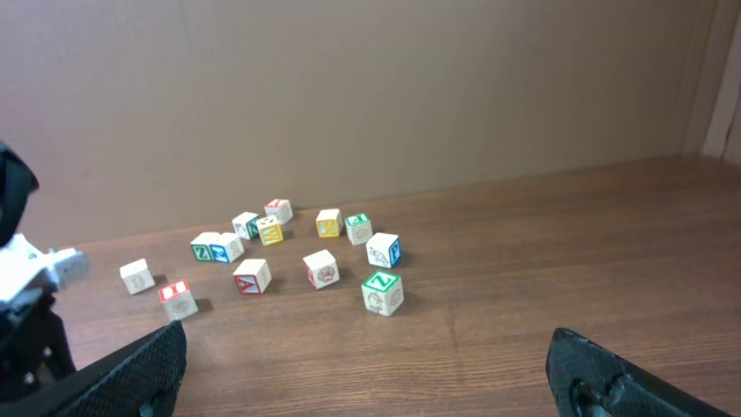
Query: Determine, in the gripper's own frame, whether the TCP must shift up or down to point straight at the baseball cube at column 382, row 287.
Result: Down
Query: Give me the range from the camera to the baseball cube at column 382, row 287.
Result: 0.37 m
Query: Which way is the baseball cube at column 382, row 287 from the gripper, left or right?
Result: Right
